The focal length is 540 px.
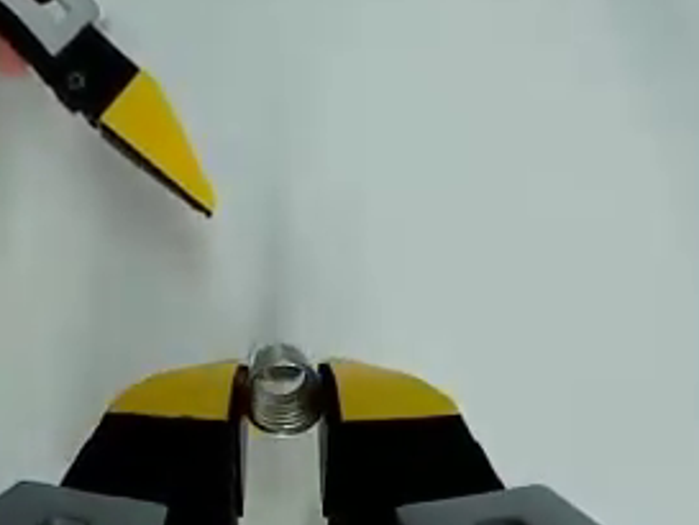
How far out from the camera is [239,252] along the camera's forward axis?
220mm

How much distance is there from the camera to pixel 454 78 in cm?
25.9

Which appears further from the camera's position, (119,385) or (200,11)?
(200,11)

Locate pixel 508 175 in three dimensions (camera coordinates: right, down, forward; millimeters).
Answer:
(78, -39, 254)

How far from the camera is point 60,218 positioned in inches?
8.06

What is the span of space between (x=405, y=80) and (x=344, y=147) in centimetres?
4.9

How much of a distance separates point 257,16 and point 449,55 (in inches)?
3.95

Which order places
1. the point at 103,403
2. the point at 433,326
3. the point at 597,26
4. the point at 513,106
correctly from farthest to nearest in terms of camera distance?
the point at 597,26 > the point at 513,106 > the point at 433,326 > the point at 103,403

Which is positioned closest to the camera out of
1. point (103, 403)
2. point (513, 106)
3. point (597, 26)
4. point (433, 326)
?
point (103, 403)

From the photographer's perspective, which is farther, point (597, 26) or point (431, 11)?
point (597, 26)

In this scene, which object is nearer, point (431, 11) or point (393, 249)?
point (393, 249)

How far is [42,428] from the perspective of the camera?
0.19 metres

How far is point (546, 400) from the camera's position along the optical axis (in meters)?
0.24

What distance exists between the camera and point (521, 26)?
0.28m

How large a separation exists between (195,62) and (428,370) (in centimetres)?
17.3

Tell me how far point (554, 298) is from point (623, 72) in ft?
0.50

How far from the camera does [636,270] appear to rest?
261 mm

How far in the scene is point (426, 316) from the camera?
0.760 ft

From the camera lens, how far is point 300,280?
0.731ft

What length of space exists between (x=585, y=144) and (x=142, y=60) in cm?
23.1

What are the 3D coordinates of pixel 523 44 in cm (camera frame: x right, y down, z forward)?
(10.1, -11.5, 27.5)

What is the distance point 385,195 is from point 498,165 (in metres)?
0.06

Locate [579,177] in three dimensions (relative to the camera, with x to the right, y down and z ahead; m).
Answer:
(0.121, -0.038, 0.264)
